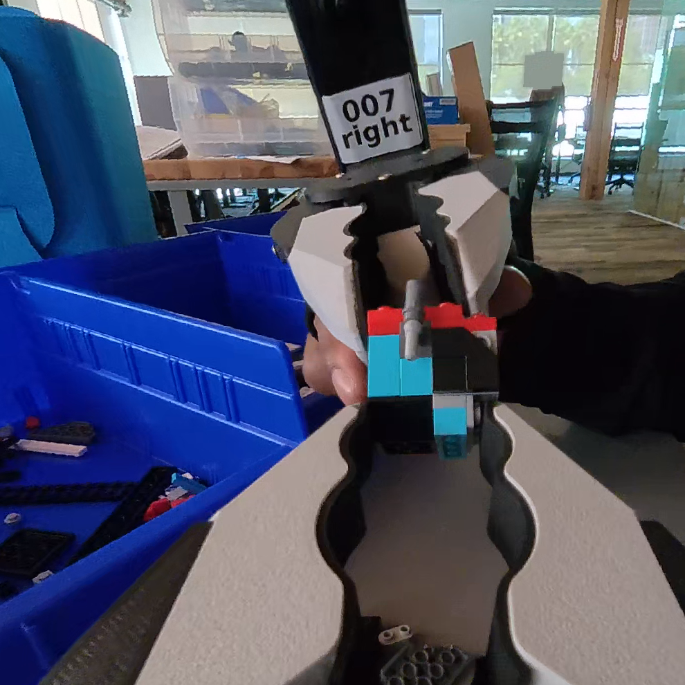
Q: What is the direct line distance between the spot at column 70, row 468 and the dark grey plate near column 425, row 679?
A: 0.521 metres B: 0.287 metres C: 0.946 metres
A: B
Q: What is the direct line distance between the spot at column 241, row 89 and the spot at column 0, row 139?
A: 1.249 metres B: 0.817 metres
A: A
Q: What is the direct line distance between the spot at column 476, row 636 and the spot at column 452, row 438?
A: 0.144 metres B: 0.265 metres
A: A
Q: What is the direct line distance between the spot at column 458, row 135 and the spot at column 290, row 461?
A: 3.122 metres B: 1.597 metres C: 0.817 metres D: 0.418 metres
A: B
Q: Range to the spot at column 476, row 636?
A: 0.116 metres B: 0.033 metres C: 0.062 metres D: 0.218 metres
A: D
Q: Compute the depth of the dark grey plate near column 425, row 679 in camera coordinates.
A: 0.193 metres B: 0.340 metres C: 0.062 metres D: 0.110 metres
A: A
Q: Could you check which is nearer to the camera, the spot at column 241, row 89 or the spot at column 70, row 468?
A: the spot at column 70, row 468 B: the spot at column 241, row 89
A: A
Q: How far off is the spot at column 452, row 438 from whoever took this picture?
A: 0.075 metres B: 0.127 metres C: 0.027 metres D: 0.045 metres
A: B
